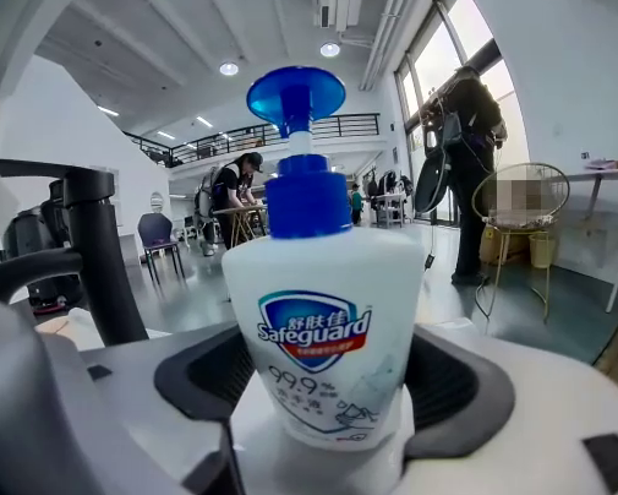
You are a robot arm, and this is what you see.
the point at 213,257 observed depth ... 293.5 cm.
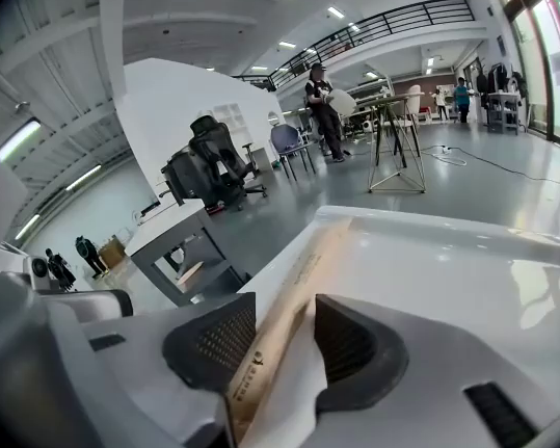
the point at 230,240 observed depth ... 135.1 cm.
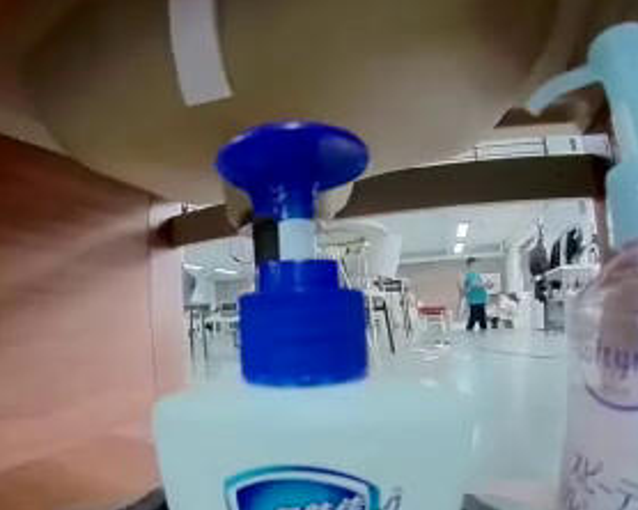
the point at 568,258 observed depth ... 414.5 cm.
